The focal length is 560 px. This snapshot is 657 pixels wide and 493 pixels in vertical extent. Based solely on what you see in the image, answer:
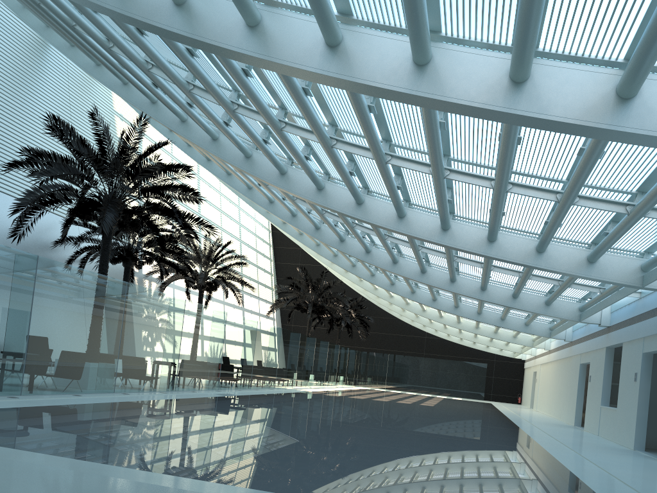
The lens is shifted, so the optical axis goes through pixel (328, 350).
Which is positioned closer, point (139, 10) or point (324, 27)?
point (324, 27)

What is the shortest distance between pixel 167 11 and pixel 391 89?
9.18 ft

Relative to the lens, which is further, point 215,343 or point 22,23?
point 22,23

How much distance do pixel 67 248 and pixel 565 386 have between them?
20327 millimetres

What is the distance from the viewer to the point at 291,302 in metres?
31.5

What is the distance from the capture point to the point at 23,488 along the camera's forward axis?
4.13 meters

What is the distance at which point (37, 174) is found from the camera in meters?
11.9

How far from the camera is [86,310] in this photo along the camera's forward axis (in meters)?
12.0

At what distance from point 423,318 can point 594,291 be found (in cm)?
2200

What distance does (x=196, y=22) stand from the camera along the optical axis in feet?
20.3

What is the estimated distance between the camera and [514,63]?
16.6 feet

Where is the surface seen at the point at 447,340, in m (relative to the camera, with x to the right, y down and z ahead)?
(8.88, -0.75, 41.72)

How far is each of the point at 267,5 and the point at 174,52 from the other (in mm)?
2362

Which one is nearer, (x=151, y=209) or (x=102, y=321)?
(x=102, y=321)

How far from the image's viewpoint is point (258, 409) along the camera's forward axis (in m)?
13.6

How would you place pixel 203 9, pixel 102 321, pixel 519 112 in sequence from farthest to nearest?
pixel 102 321 > pixel 203 9 > pixel 519 112

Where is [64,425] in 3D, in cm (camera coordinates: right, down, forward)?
(-364, 103, 772)

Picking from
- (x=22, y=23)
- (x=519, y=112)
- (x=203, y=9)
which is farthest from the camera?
(x=22, y=23)

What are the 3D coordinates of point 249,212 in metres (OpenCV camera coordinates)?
(-5.77, -10.11, 41.04)

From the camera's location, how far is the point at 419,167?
28.7 ft

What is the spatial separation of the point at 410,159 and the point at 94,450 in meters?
6.19

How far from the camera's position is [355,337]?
43440mm

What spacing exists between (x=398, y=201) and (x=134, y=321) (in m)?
7.11
